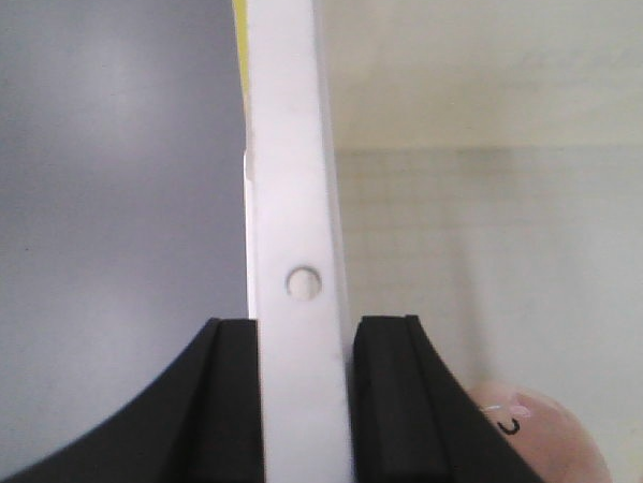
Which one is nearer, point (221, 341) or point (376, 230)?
point (221, 341)

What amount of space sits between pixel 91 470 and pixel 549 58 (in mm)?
293

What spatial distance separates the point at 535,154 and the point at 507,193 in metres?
0.039

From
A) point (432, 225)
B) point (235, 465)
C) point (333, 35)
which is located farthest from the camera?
point (432, 225)

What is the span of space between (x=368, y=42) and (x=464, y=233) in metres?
0.149

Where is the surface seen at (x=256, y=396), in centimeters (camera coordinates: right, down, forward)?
(-1.1, 2.6, 9.1)

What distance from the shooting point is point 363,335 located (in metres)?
0.102

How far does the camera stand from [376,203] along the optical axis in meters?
0.366

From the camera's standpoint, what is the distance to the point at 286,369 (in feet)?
0.291

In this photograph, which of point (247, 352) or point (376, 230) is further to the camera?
point (376, 230)

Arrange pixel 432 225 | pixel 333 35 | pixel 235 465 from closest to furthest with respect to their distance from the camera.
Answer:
pixel 235 465, pixel 333 35, pixel 432 225

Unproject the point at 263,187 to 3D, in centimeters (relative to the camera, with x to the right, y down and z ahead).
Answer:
(-1.1, -1.0, 10.0)

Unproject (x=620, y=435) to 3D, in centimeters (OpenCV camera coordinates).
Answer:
(18.1, 11.7, 33.0)

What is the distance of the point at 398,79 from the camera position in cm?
29.1

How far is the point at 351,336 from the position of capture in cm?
9.8

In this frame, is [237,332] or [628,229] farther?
[628,229]

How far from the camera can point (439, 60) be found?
0.274 metres

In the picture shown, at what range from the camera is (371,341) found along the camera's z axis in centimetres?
10.0

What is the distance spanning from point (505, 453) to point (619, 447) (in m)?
0.307

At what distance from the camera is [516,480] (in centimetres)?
7.3

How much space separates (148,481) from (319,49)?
0.283 feet

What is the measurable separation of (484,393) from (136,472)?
293mm

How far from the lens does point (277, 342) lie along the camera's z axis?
3.54 inches
